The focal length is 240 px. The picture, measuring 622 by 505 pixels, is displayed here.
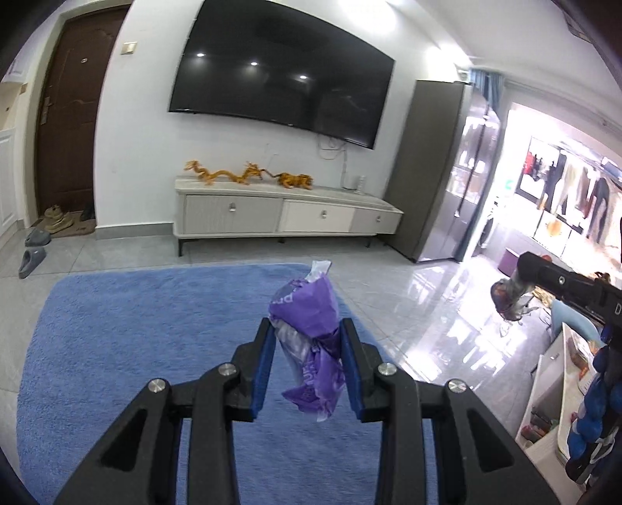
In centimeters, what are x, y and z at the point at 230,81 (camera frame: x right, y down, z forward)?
(-44.8, -103.9, 103.5)

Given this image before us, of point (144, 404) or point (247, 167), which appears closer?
point (144, 404)

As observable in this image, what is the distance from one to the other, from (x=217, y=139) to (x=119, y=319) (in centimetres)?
132.5

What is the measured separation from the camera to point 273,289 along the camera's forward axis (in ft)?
1.44

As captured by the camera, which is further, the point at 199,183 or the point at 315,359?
the point at 199,183

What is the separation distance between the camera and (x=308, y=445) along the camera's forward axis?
0.679 feet

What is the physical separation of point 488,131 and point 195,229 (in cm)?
262.8

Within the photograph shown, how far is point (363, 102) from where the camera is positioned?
4.891ft

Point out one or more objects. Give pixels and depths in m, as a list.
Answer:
- purple wrapper [315,340]: 0.103 m
- blue rug [136,330]: 0.271 m

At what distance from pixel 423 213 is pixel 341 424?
1.96 meters

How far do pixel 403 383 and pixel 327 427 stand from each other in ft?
0.73

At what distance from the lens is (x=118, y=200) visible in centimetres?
112.9

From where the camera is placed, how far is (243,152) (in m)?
1.39

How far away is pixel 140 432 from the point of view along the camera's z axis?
4.7 cm

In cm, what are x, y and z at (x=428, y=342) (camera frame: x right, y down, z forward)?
(63.7, 42.8, 110.2)

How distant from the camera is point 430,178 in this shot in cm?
173.7

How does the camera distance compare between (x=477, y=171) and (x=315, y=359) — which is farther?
(x=477, y=171)

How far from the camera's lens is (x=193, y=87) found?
0.95m
